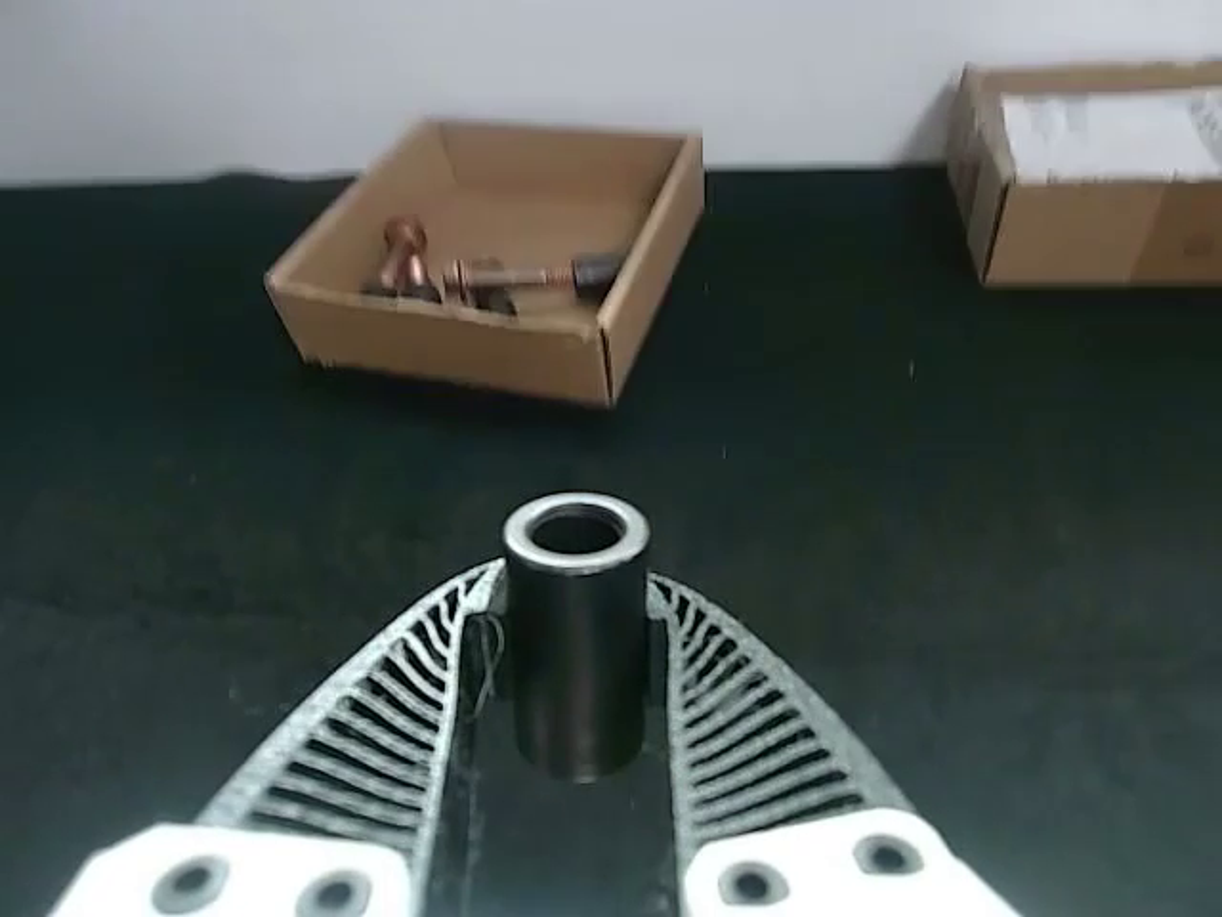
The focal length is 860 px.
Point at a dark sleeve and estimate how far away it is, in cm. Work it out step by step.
Position in the image: (573, 629)
Endpoints: (576, 491), (576, 782)
Span in pixels = 782 - 491 = 291 px
Actual span ~ 4.2 cm
Distance = focal length * actual span / span in pixels = 860 * 4.2 / 291 = 12.4 cm
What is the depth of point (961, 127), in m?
0.422
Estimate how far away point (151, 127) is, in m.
0.511
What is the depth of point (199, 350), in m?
0.407
